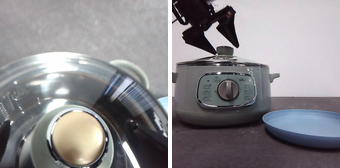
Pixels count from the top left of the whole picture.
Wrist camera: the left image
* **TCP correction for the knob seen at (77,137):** 0.7cm to the right, 0.5cm down
